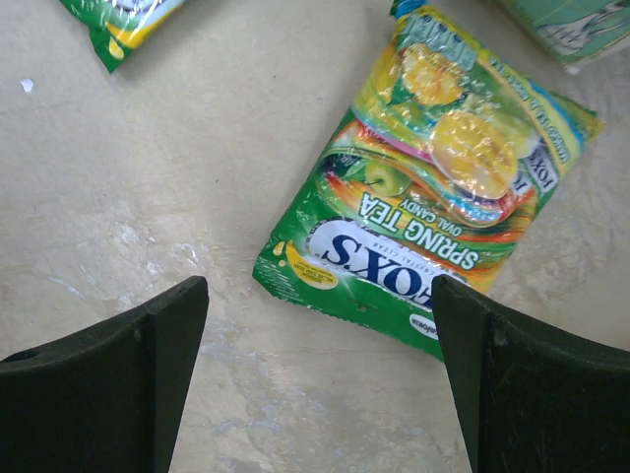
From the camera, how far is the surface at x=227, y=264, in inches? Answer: 8.5 inches
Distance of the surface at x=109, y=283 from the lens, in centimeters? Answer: 20.9 centimeters
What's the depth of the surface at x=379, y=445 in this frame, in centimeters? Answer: 26.3 centimeters
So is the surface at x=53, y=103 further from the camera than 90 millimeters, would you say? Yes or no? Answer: yes
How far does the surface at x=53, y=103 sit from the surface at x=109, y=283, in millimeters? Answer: 93 millimeters
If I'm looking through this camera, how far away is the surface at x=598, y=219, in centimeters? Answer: 24.7 centimeters
